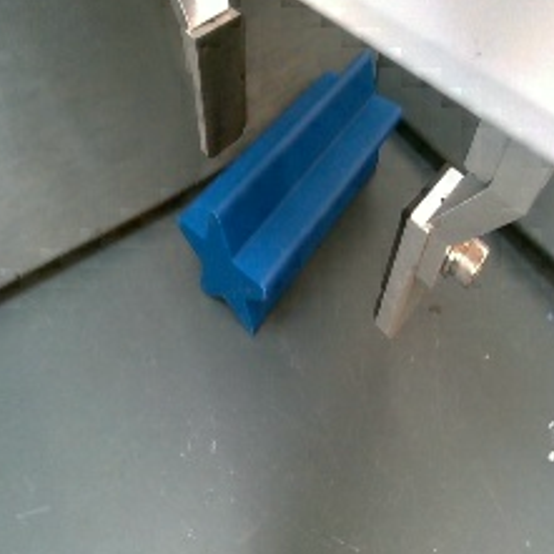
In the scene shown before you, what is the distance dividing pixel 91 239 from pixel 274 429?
10.1cm

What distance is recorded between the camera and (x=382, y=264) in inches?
6.73

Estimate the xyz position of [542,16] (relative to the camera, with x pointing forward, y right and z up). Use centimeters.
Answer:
(5.9, 3.9, 2.9)

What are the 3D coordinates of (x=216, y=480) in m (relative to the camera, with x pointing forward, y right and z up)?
(0.126, -0.020, -0.050)

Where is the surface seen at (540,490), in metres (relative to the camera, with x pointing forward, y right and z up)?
(0.125, 0.085, -0.052)

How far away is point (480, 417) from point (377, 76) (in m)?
0.149

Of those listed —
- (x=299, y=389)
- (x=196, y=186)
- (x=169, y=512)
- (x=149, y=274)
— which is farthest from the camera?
(x=196, y=186)

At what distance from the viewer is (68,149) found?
0.162 metres

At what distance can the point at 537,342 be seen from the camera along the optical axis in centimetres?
15.2

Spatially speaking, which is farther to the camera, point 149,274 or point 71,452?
point 149,274

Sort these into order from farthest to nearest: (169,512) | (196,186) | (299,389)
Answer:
(196,186), (299,389), (169,512)

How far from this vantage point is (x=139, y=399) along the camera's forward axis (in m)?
0.140

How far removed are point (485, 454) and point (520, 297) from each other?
0.059 meters

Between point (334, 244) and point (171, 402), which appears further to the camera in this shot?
point (334, 244)

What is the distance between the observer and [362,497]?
0.124 m

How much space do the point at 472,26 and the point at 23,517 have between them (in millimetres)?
153

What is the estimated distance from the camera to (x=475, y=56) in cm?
6.8

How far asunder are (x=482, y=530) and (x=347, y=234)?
0.100m

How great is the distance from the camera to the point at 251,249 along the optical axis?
0.139 metres

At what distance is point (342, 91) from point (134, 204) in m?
0.097

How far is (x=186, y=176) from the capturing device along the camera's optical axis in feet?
0.599

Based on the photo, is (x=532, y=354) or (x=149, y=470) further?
(x=532, y=354)

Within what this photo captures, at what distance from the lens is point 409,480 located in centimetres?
12.6
